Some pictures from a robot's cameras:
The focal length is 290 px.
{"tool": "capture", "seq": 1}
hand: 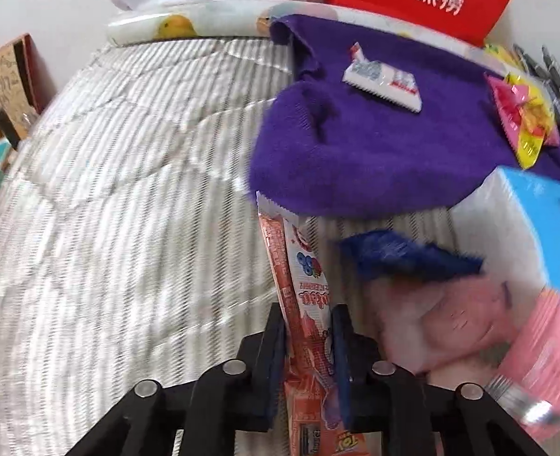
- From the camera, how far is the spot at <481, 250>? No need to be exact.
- roughly 6 in
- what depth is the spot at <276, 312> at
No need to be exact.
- roughly 4 in
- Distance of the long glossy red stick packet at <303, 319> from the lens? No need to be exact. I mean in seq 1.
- roughly 4 in
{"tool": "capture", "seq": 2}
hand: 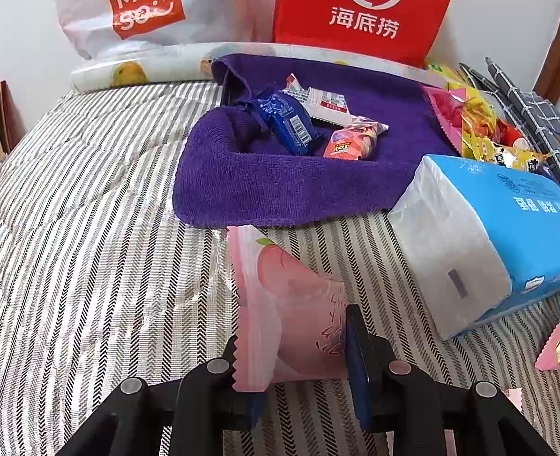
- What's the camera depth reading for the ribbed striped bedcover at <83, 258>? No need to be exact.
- roughly 5 in
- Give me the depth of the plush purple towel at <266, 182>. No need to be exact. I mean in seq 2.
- roughly 6 in
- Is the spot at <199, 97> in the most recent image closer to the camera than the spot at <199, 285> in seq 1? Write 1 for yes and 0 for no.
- 0
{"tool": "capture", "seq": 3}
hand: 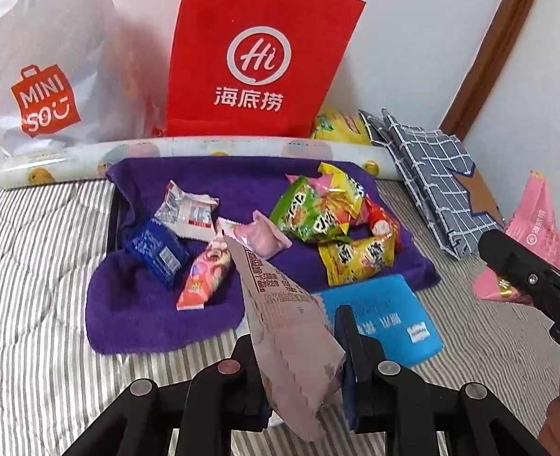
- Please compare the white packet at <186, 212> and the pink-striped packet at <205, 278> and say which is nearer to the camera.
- the pink-striped packet
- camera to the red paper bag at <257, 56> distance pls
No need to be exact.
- roughly 13 in
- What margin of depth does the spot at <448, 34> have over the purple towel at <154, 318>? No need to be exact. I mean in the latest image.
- roughly 11 in
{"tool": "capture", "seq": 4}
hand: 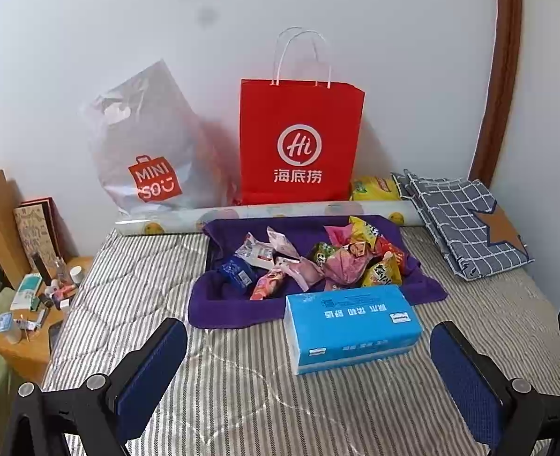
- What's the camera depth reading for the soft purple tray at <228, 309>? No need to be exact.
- roughly 14 in
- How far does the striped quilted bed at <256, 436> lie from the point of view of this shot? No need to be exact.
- roughly 10 in
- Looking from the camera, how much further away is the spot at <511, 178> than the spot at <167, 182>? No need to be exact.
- roughly 4 in
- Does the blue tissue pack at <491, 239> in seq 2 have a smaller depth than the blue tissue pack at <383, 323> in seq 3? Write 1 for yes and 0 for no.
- 1
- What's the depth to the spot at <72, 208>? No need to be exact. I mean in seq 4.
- roughly 27 in
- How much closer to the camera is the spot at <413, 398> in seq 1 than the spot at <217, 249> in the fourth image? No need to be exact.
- 16 in
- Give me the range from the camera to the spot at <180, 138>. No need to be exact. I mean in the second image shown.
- roughly 9 in
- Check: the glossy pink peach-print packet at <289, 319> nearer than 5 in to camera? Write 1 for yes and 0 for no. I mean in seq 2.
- 1
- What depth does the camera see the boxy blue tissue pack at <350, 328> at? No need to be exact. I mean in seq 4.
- roughly 12 in
